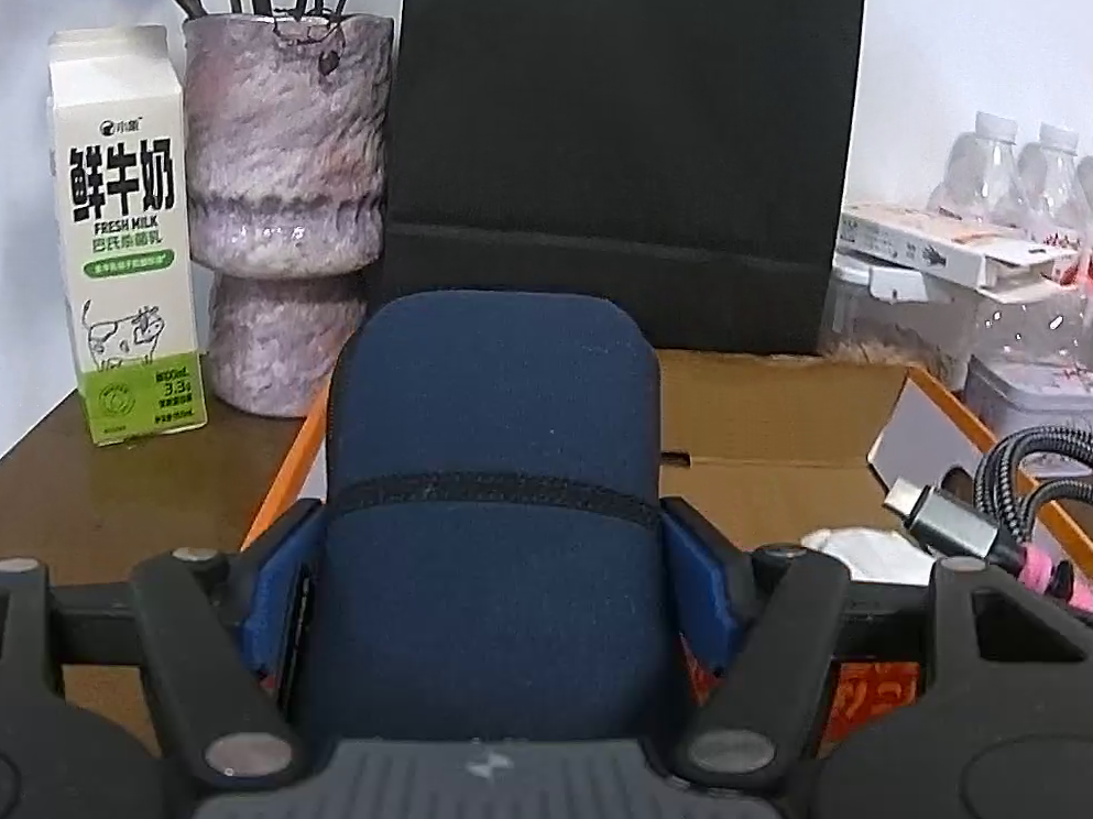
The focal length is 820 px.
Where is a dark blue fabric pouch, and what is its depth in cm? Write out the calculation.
Position in the image: (492, 460)
Endpoints: (323, 523), (661, 510)
Size in pixels = √((661 - 323)² + (523 - 510)²) = 338 px
Real size ≈ 5.7 cm
Depth = focal length × real size / size in pixels = 820 × 5.7 / 338 = 13.8 cm
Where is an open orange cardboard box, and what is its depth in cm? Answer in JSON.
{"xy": [784, 427], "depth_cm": 46.1}
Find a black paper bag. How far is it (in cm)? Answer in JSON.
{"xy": [624, 108], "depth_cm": 42.7}
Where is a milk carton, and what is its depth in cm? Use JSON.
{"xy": [129, 262], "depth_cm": 41.8}
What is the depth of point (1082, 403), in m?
0.441
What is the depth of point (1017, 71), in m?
0.505
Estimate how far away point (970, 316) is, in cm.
44.7
